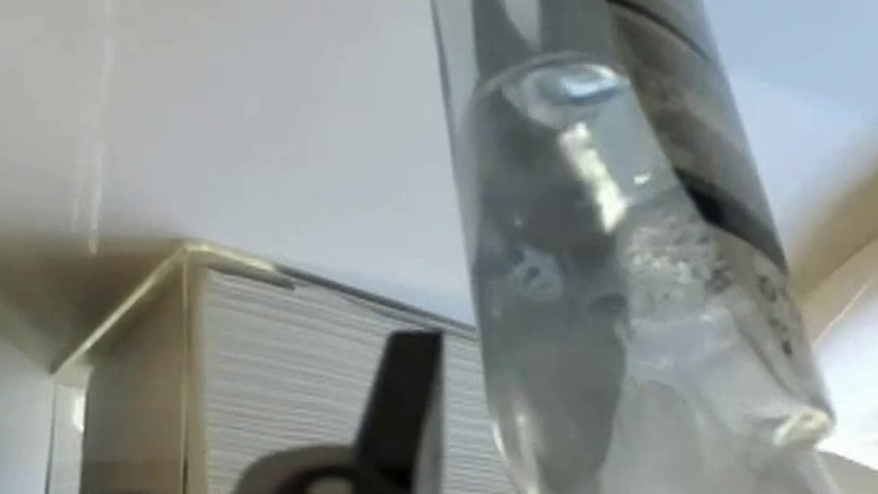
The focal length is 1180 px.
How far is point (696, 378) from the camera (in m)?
0.17
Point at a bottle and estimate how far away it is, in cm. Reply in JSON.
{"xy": [652, 380], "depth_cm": 16.6}
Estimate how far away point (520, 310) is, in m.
0.18
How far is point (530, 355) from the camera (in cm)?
17.2
